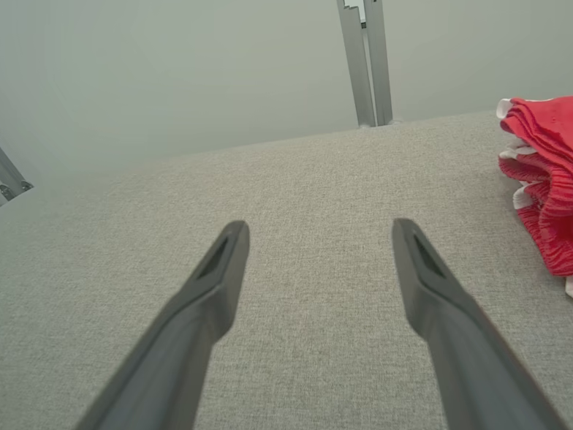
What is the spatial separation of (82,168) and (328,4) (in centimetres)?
76.2

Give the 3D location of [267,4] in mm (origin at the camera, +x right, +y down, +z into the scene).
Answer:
(-34, -389, 653)

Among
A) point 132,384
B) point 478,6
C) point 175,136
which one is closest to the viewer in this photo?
point 132,384

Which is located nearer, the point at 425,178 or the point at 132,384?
the point at 132,384

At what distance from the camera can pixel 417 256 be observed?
0.294ft

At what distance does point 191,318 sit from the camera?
0.251ft

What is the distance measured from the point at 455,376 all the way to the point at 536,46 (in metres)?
0.750

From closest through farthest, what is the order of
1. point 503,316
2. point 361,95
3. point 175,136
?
point 503,316 → point 361,95 → point 175,136

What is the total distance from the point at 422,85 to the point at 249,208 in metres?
0.508

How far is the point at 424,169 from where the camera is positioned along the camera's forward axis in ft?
1.105

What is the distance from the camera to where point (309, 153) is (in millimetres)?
429

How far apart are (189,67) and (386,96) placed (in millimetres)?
414

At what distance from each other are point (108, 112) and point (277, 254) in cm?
75.6

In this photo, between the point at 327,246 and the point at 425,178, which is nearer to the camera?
the point at 327,246

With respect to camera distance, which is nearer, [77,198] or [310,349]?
[310,349]

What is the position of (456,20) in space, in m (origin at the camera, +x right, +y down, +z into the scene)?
(0.299, -0.342, 0.602)

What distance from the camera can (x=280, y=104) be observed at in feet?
2.516

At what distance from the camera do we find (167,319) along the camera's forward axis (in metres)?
0.077

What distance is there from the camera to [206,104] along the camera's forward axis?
802 millimetres

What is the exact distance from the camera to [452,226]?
0.876 feet

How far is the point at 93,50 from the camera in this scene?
2.544 ft

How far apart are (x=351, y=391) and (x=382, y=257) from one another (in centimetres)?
9.7

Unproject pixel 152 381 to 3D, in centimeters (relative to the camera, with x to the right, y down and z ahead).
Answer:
(-2.3, 2.9, 6.5)
